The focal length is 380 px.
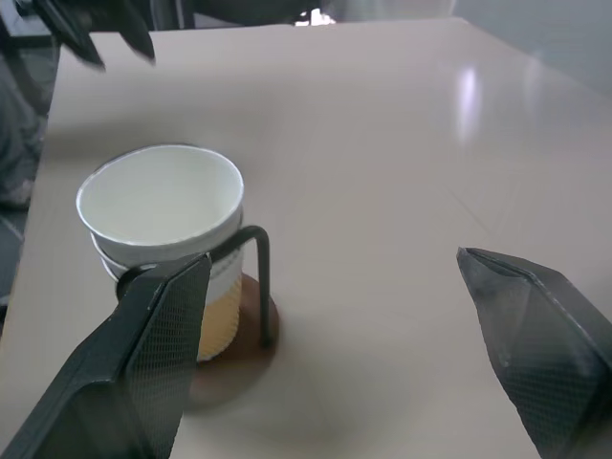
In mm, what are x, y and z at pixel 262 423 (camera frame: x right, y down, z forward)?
(-23, 113, 219)

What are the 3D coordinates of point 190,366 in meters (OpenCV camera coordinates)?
(-0.025, 0.031, 0.085)

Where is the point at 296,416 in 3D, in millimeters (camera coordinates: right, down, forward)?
(-2, 111, 223)

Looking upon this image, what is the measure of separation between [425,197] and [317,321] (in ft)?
0.601

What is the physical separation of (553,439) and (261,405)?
0.185 metres

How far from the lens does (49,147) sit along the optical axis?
15.89 inches

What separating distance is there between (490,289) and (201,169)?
0.486 feet

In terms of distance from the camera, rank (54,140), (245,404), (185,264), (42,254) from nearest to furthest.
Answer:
(185,264)
(245,404)
(42,254)
(54,140)

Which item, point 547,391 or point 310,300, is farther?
point 310,300

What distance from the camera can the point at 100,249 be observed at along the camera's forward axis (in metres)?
0.169

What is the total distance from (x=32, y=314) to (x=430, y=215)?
335mm

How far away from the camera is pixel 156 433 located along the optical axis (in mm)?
67

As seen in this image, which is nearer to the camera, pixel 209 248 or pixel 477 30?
pixel 209 248

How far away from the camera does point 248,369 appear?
0.239m

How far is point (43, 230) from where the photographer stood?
0.319 meters

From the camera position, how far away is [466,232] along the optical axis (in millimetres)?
344

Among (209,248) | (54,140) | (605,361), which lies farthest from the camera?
(54,140)

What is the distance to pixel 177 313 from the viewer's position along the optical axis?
0.254ft

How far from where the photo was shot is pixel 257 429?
21.6 cm

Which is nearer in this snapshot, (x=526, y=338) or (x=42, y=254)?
(x=526, y=338)

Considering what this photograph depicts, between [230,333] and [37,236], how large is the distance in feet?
0.659

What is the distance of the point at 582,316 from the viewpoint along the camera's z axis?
0.064 meters

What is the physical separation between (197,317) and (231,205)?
0.092m
